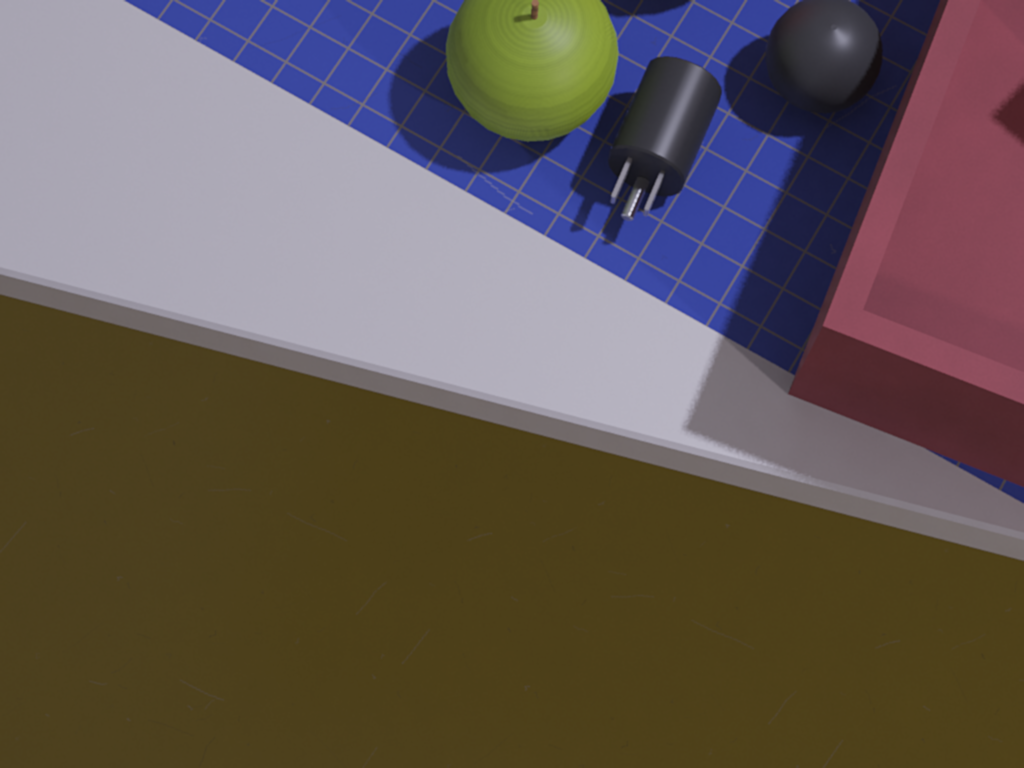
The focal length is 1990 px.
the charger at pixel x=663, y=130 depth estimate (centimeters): 71
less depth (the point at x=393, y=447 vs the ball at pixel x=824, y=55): ball at pixel x=824, y=55
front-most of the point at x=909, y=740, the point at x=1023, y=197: point at x=1023, y=197
